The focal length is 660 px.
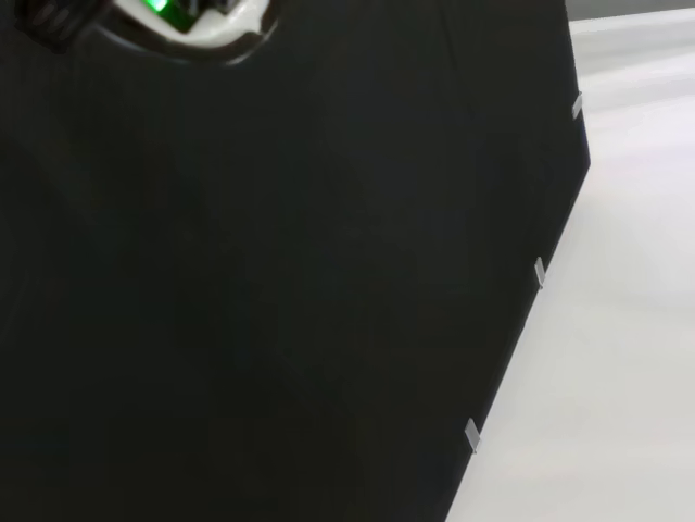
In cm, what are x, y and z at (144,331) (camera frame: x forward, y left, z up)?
(37.3, 11.5, -3.9)

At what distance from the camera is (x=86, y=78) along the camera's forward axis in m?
0.33

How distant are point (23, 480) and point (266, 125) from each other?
25.1 cm

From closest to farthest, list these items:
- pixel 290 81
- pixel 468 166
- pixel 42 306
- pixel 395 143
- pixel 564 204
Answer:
pixel 42 306 → pixel 290 81 → pixel 395 143 → pixel 468 166 → pixel 564 204

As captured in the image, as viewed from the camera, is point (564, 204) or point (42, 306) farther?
point (564, 204)

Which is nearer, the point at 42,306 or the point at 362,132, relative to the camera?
the point at 42,306

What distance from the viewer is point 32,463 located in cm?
32.4

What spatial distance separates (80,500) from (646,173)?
91.2cm

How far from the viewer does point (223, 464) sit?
43.0 centimetres

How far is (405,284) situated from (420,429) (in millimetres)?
150

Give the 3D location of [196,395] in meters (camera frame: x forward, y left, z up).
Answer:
(0.407, 0.094, -0.081)

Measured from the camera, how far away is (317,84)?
0.48 metres

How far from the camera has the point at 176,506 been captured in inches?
15.78

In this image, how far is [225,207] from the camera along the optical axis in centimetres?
41.6

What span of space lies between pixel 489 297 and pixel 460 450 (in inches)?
6.84

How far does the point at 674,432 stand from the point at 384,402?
336mm

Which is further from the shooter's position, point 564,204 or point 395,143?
point 564,204

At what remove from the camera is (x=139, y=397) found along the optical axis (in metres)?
0.37

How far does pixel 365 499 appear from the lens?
22.58 inches

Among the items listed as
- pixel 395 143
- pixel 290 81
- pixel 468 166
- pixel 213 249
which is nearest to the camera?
pixel 213 249

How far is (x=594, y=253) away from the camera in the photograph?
91.7 cm

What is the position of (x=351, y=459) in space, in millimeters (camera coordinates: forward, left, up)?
(552, -1, -164)

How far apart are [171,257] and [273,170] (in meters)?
0.10
